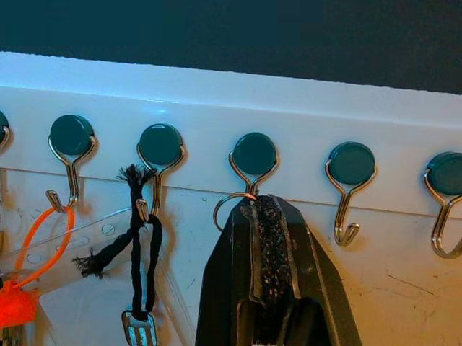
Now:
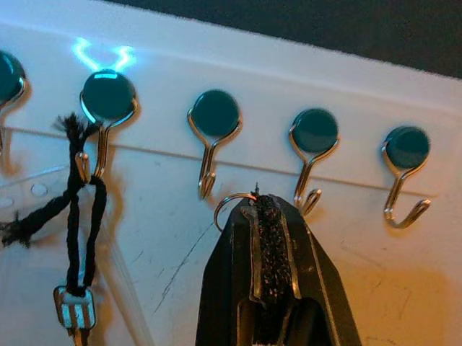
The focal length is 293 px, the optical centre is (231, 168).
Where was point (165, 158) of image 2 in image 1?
[211, 196]
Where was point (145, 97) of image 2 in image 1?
[191, 144]
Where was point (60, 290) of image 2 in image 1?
[127, 314]
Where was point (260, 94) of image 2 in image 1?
[295, 132]
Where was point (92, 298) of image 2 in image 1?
[153, 321]
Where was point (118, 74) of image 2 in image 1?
[167, 126]
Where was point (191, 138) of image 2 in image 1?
[233, 176]
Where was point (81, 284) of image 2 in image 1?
[144, 309]
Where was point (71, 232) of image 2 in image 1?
[134, 264]
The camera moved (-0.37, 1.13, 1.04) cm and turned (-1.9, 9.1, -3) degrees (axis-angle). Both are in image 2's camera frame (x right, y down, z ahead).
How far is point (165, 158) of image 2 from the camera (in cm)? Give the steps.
Same point in image 1: (211, 196)
Lens distortion: small
Corrected for the turn = (211, 196) rotated by (1.9, -9.1, 3) degrees = (162, 184)
Parallax in y = 184 − 158 = 26 px
Pixels from centre = 184 − 168 = 16 px
Depth = (focal length × move down − pixels from centre × move ahead) / parallax = (293 × 1.13 − 16 × 1.04) / 26 = (331.09 − 16.64) / 26 = 314.45 / 26 = 12.1 cm
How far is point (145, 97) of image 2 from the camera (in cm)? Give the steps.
Same point in image 1: (191, 144)
Lens distortion: small
Corrected for the turn = (191, 144) rotated by (1.9, -9.1, 3) degrees = (144, 130)
Parallax in y = 130 − 97 = 33 px
Pixels from centre = 130 − 168 = -38 px
Depth = (focal length × move down − pixels from centre × move ahead) / parallax = (293 × 1.13 − (-38) × 1.04) / 33 = (331.09 − (-39.52)) / 33 = 370.61 / 33 = 11.2 cm
